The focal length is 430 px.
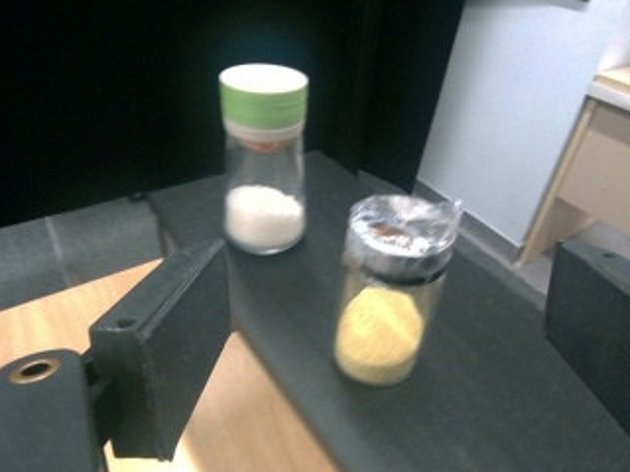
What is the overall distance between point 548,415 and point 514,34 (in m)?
1.601

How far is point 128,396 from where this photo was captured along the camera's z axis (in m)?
0.070

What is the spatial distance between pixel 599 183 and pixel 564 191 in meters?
0.141

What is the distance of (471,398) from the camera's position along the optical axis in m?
0.272

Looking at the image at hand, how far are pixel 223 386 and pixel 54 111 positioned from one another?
98.7 cm

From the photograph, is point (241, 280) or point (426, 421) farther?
point (241, 280)

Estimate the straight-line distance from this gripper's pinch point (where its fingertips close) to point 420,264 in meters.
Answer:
0.111

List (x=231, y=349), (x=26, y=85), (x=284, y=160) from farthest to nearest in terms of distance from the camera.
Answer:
(x=26, y=85), (x=231, y=349), (x=284, y=160)

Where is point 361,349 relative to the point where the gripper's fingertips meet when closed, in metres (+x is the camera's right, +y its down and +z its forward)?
(0.010, 0.063, 0.150)

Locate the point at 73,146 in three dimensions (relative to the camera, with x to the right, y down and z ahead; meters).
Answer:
(-0.661, -0.247, 1.238)

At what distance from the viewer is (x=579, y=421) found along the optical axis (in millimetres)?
259

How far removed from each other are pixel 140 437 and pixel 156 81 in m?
1.335

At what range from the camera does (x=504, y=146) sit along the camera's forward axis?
5.478 ft

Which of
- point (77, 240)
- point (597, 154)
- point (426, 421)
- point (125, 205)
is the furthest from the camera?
point (125, 205)

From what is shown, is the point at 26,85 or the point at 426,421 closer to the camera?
the point at 426,421

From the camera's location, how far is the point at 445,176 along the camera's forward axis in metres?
2.001

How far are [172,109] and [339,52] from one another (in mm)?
584

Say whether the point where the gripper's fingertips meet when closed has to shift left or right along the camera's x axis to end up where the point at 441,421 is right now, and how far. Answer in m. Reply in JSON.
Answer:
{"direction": "right", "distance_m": 0.060}

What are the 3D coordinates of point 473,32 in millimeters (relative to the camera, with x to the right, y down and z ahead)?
(625, -803, 1636)

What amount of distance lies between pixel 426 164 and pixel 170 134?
1237mm

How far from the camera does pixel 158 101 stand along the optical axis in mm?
1283

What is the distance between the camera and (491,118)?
1.692 metres

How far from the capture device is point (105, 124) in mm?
1246

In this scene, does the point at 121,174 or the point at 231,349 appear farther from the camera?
the point at 121,174

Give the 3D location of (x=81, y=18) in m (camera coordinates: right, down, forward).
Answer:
(-0.565, -0.531, 1.093)

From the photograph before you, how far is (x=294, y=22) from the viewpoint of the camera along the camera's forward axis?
133.6 centimetres

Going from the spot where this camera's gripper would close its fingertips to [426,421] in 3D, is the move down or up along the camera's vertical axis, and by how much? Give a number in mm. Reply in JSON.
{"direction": "down", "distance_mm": 108}
